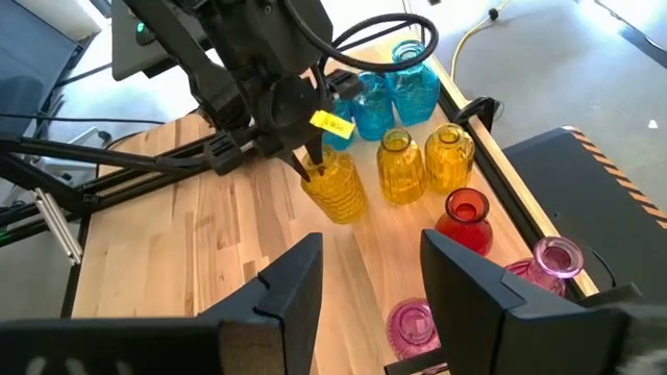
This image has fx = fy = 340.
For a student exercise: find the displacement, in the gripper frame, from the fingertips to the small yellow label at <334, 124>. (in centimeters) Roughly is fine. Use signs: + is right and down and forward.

[-2, 0, 20]

